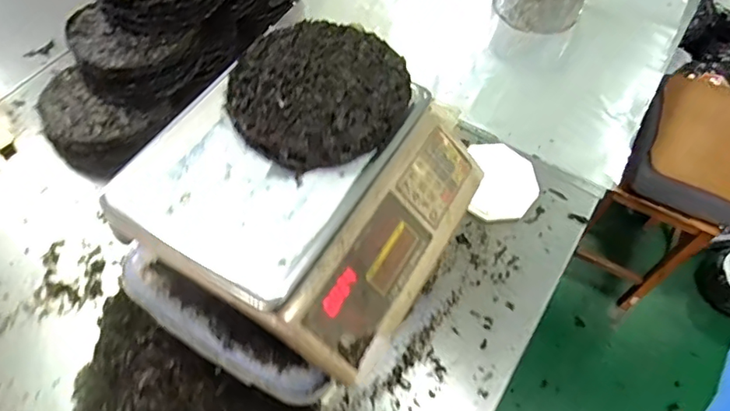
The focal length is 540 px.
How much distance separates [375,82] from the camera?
1.993ft

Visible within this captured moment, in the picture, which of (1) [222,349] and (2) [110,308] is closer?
(1) [222,349]

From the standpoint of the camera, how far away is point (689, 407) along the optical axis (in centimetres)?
130.9

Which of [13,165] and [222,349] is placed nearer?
[222,349]

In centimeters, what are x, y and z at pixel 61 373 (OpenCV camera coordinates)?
(-41.1, 22.7, 72.9)

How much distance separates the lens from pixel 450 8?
114.8cm

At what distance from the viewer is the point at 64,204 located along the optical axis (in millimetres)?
870

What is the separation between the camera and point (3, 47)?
4.398 ft

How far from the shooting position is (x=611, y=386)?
4.389ft

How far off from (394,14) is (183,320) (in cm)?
77.9

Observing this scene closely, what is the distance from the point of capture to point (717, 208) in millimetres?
1018

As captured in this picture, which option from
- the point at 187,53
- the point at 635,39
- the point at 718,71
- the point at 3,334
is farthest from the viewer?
the point at 718,71

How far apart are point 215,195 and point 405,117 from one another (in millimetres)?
223

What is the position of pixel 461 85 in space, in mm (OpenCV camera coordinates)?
(183, -229, 1026)

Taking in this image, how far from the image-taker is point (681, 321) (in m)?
1.408

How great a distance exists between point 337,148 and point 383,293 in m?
0.163

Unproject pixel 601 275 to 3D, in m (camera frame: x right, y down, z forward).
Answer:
(0.624, 0.186, 1.424)

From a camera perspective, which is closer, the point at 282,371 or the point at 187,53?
the point at 282,371

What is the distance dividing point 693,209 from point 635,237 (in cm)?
31.6

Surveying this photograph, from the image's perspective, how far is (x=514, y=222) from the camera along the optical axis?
0.857m

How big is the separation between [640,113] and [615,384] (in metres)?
0.715

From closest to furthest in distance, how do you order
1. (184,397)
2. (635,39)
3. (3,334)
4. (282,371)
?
(282,371) < (184,397) < (3,334) < (635,39)

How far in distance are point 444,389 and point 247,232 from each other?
0.368 metres
